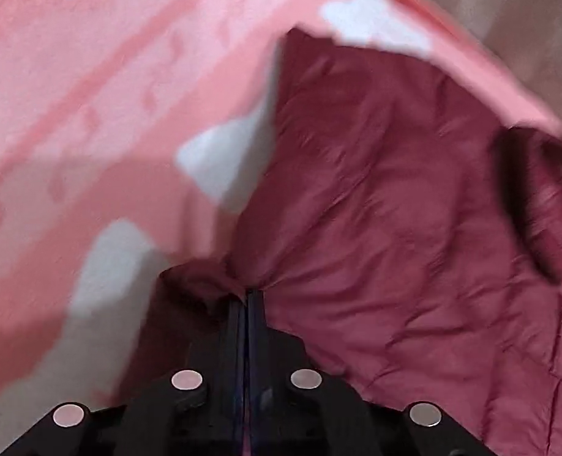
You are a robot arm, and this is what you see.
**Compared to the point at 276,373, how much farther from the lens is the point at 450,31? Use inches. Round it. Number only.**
9

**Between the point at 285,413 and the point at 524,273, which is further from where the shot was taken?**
point at 524,273

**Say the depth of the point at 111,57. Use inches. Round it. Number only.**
6

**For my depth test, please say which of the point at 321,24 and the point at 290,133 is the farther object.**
point at 321,24

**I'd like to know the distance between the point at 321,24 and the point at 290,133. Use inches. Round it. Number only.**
4

